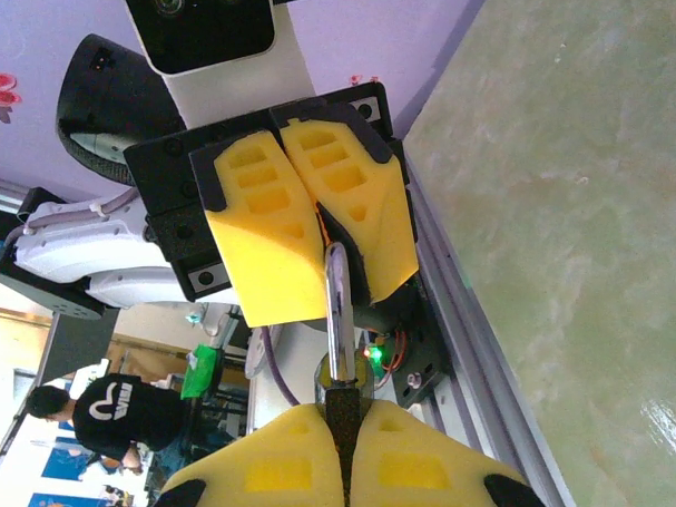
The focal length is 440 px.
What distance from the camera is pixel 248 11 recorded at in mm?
133

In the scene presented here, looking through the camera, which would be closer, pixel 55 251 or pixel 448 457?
pixel 448 457

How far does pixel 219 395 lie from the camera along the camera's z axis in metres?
2.696

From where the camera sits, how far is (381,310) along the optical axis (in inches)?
15.81

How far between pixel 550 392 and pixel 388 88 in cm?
48.6

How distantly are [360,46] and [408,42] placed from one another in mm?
65

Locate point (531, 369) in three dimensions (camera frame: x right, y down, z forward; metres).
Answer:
(0.124, 0.074, 0.276)

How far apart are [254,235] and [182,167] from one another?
0.066 metres

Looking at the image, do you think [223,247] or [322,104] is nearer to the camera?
[223,247]

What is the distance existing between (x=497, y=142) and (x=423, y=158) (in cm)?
13.2

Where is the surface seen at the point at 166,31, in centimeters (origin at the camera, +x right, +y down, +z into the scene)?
(-5.1, -6.6, 12.8)

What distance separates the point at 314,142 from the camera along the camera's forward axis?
0.422ft

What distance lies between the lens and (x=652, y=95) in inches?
10.05

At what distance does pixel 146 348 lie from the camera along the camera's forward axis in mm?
3166

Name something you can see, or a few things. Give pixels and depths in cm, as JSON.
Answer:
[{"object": "key", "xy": [336, 308], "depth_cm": 8.8}]

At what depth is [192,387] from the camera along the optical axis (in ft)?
8.262

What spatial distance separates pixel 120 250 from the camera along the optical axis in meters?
0.335

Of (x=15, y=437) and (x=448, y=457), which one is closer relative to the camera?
(x=448, y=457)
